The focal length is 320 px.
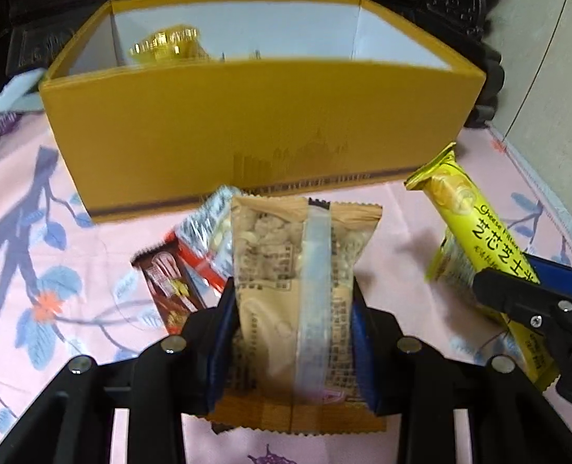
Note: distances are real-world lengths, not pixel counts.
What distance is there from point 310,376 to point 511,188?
346 millimetres

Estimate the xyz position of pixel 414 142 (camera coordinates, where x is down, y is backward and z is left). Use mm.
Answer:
(-74, -246, -108)

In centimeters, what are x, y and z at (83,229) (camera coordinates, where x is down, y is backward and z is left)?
(0.1, -21.4, 15.7)

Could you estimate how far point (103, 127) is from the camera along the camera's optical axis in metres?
0.156

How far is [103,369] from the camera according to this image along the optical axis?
0.072m

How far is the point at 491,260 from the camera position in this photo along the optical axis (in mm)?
123

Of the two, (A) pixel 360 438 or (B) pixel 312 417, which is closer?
(B) pixel 312 417

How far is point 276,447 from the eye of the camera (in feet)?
0.474

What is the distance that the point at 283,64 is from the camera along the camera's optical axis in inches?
6.23

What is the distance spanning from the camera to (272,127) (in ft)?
0.634

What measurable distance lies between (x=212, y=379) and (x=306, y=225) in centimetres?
6.6

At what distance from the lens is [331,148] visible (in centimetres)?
22.4

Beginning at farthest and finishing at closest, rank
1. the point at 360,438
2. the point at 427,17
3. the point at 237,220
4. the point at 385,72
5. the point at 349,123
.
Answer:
the point at 427,17 → the point at 349,123 → the point at 385,72 → the point at 360,438 → the point at 237,220

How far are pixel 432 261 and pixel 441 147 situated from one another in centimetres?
11.0

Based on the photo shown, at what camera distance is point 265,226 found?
0.390ft

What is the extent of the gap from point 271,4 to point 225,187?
255 mm

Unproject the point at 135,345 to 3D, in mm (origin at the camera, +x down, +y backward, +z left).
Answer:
(70, -169, 90)

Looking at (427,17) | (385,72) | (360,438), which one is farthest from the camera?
(427,17)

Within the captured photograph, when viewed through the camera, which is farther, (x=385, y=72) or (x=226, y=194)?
(x=226, y=194)

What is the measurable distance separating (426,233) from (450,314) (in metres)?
0.074

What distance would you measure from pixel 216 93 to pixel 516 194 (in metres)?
0.339

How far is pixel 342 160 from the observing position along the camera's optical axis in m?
0.239

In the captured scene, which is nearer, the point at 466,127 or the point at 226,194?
the point at 226,194
